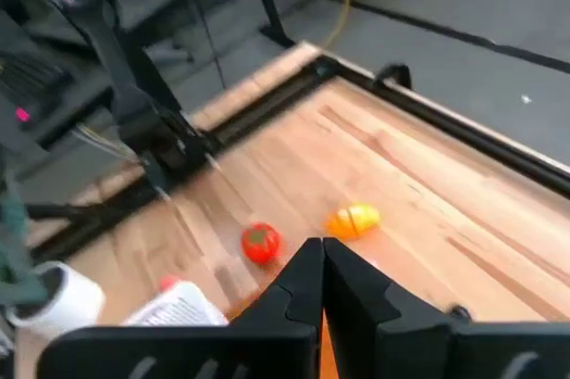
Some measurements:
width of the red tomato located at (259, 236)? Answer in a sentence.
Measured across, the red tomato located at (259, 236) comes to 54 millimetres.
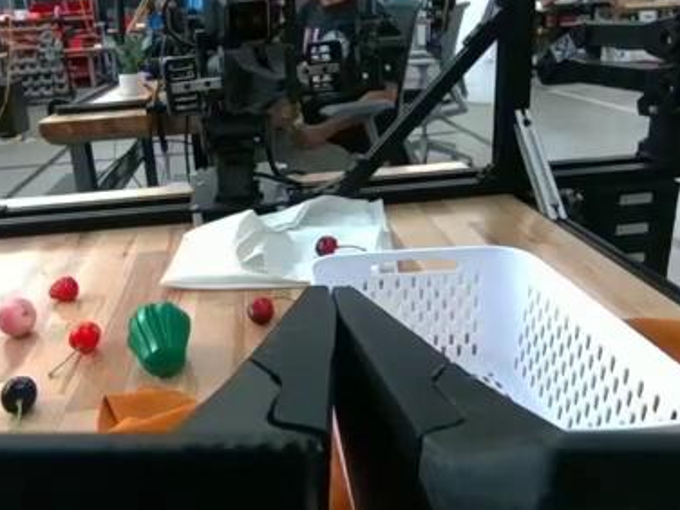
width of the green pepper? Answer in a sentence.
Measured across, the green pepper comes to 44 millimetres.
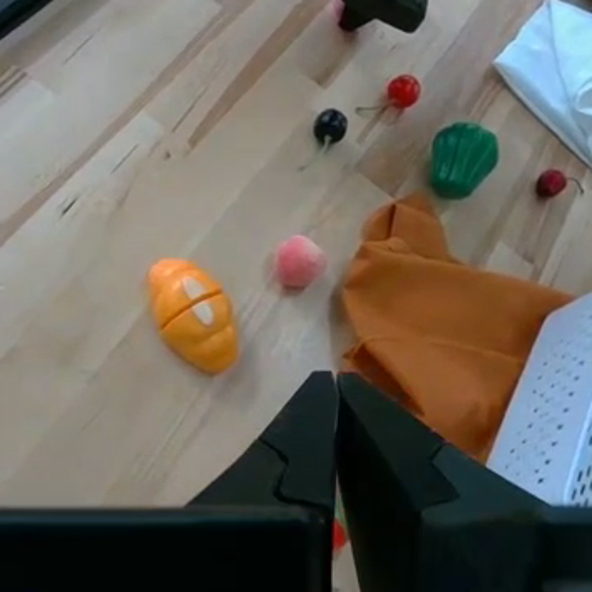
width of the pink produce? Answer in a sentence.
Measured across, the pink produce comes to 31 millimetres.
